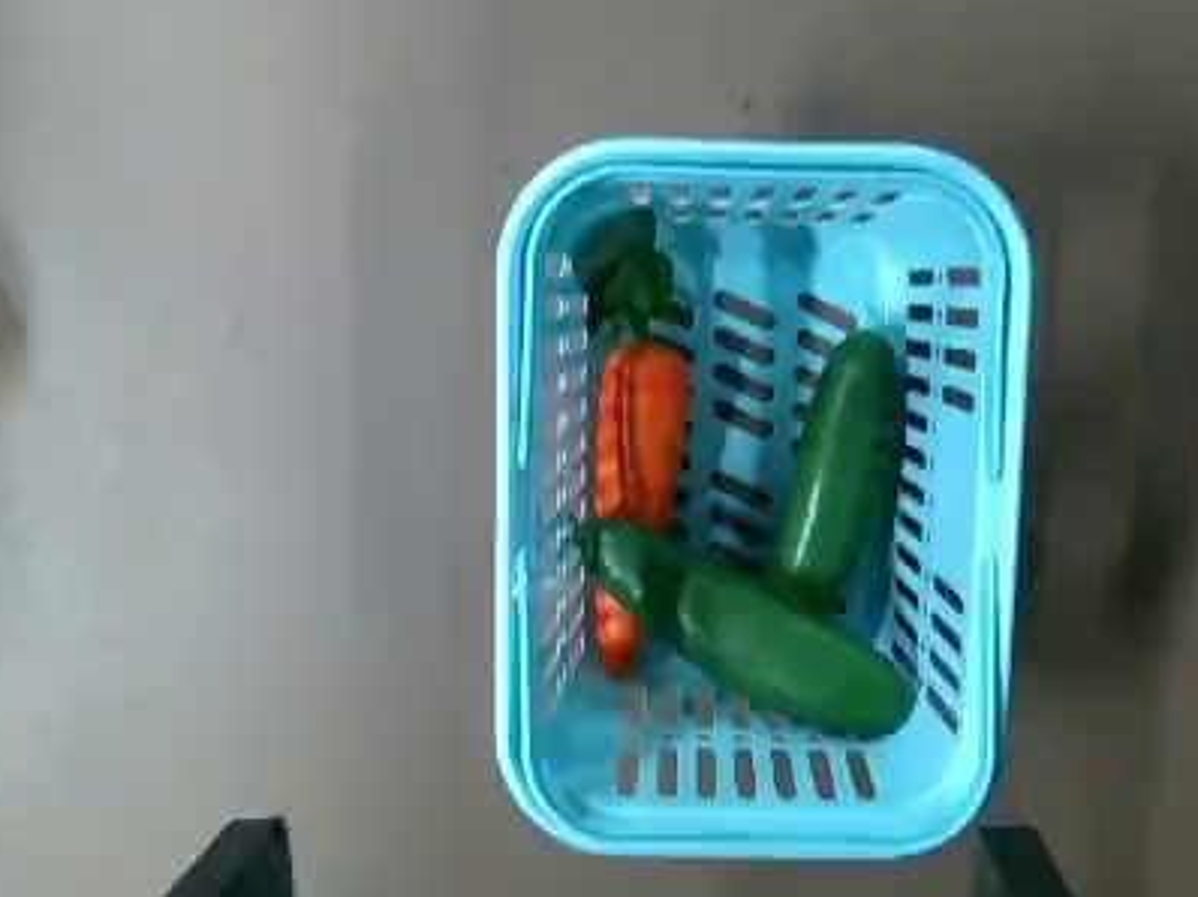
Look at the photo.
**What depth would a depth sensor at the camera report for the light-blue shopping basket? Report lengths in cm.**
It's 44.9 cm away.

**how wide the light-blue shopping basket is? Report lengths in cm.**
Probably around 19.9 cm.

